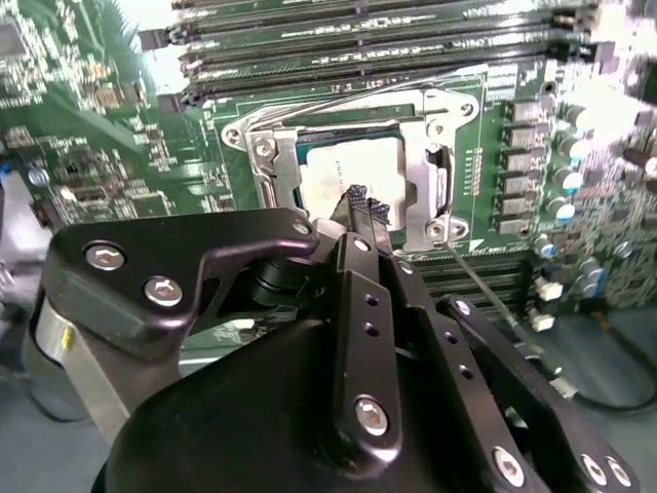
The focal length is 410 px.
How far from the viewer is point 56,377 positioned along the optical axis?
3.05 inches

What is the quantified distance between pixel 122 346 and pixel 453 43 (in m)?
0.144

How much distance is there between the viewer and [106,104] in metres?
0.157

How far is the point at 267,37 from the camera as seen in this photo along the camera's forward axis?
14.4cm

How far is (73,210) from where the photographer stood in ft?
0.604

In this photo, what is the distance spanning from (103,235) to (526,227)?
7.00 inches

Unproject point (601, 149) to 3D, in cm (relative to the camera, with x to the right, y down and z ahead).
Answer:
(11.6, -4.0, 17.0)

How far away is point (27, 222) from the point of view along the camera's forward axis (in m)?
0.203

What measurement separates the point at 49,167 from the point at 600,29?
0.216 m

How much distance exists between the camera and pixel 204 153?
17.0 cm

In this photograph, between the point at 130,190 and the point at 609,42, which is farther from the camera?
the point at 130,190

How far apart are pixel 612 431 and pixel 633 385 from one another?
0.027m

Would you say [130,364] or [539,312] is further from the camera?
[539,312]

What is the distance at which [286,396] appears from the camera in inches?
2.66

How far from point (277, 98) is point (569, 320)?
0.190m

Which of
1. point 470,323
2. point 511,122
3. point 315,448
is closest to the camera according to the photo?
point 315,448

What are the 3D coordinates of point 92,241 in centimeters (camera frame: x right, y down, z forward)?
(-4.2, 0.0, 7.3)

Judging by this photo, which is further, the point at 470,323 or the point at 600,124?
the point at 600,124

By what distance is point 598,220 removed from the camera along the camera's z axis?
0.619 feet

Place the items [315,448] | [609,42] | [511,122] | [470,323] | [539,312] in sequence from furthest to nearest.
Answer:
[539,312] → [511,122] → [609,42] → [470,323] → [315,448]

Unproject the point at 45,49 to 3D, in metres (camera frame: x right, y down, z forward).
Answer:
(-0.103, -0.072, 0.148)

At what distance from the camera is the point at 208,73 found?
14.8 centimetres

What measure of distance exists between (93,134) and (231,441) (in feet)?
0.505
